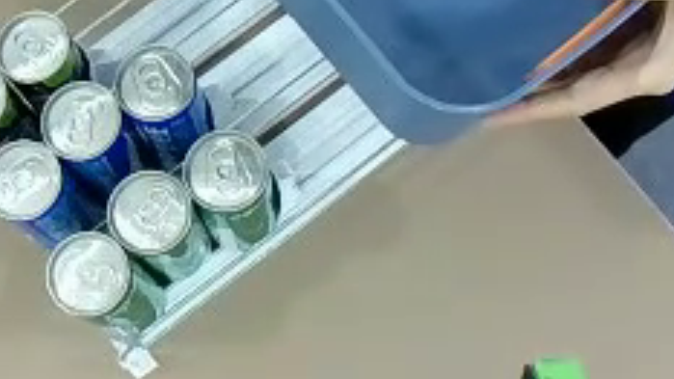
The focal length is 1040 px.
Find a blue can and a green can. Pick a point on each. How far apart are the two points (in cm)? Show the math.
Blue can: at (157, 91), depth: about 65.2 cm
Green can: at (229, 172), depth: about 63.0 cm
Difference in the image plane: about 6.7 cm
Depth difference = 65.2 - 63.0 = 2.2 cm
Straight-line distance = sqrt(difference in the image plane^2 + depth difference^2) = sqrt(6.7^2 + 2.2^2) = 7.1 cm
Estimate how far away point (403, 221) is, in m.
0.749
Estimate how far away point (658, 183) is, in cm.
162.8
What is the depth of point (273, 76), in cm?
79.1
